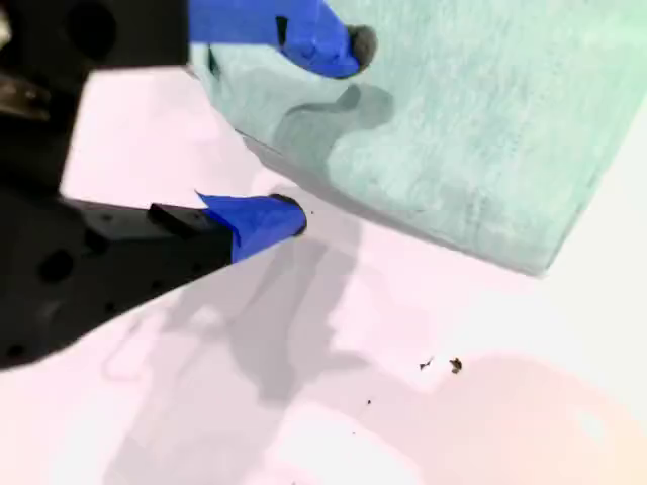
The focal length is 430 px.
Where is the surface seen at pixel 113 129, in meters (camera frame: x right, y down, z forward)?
(-0.106, -0.052, 0.203)

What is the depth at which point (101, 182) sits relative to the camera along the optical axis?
19.9 cm

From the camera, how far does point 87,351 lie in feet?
0.573

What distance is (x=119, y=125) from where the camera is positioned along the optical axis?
20.2cm

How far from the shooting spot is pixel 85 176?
0.671 ft

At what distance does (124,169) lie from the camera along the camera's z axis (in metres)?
0.194

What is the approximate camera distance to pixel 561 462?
94 mm

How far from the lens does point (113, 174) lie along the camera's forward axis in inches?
7.73

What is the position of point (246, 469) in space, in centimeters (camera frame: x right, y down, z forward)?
(-2.9, 7.4, 12.7)

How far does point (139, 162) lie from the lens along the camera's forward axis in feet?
0.625

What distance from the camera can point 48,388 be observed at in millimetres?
180

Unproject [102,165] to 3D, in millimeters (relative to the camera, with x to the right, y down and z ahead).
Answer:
(-110, -34, 201)
